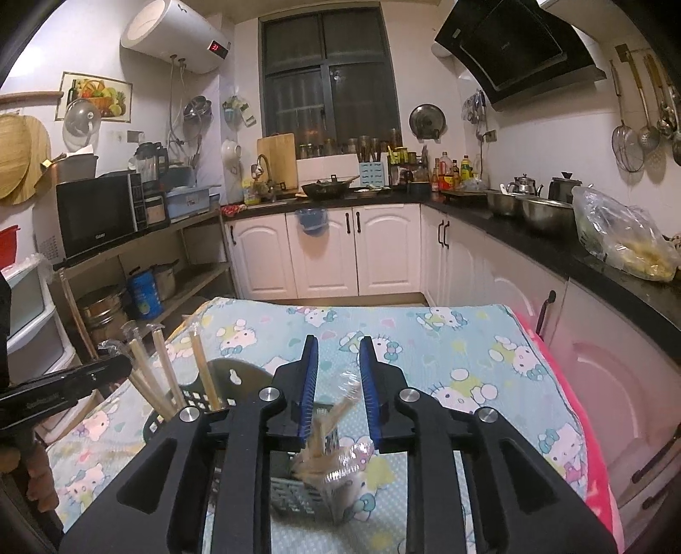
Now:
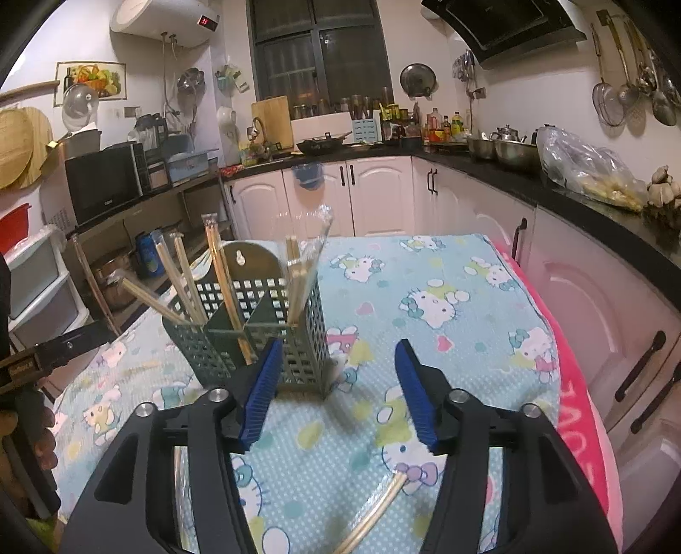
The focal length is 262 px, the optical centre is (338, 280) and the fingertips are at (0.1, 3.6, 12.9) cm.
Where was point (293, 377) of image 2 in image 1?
[301, 506]
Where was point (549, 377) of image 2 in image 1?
[577, 486]
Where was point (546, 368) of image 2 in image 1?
[575, 477]
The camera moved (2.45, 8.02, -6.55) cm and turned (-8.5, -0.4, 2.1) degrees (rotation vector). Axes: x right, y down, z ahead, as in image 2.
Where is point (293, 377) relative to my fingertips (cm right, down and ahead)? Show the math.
Match in image 1: (301, 506)
Lens distortion: too large to triangulate
Depth by eye ~ 26.2 cm
Right of the camera ~ -4.8 cm
Down from the camera ~ 10.3 cm
Offset = (right, down, depth) - fingertips = (-4.8, 10.3, 26.2) - (0.1, 3.6, 12.9) = (-4.9, 6.7, 13.3) cm
Between the fingers? no
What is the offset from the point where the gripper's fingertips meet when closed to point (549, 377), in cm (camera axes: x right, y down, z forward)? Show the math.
Match in image 1: (577, 486)
Lens distortion: too large to triangulate
Depth by eye ~ 20.6 cm
Right of the camera ~ 23.6 cm
Down from the camera ~ 10.9 cm
Offset = (right, down, depth) - fingertips = (23.6, 10.9, 20.6) - (0.1, 3.6, 12.9) = (23.5, 7.3, 7.7) cm
Between the fingers? no
